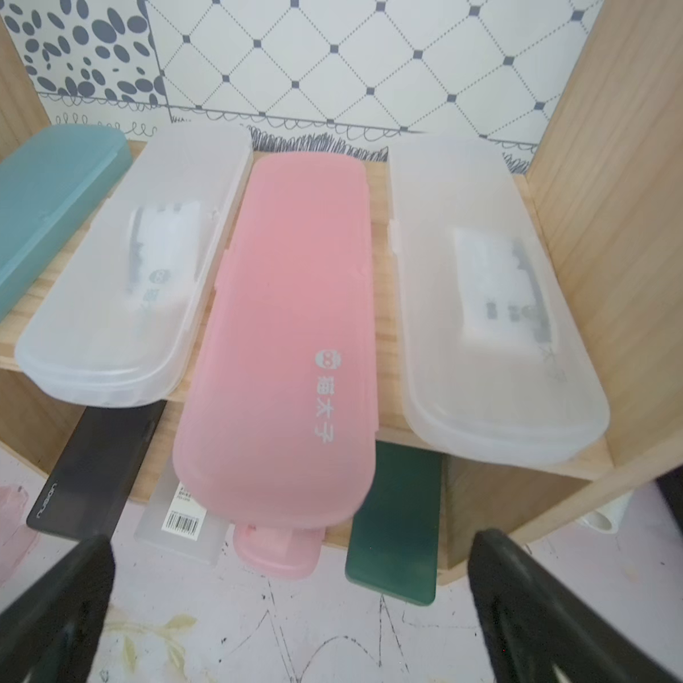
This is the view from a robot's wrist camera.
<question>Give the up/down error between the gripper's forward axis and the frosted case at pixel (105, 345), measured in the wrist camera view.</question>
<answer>0.8cm up</answer>
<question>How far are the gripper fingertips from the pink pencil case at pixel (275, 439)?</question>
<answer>5.0cm</answer>
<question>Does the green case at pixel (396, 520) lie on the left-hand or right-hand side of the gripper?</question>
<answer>right</answer>
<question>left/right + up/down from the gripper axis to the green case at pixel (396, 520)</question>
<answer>9.0cm to the right, then 18.3cm down</answer>
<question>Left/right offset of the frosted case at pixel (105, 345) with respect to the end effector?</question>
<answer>8.1cm to the left</answer>
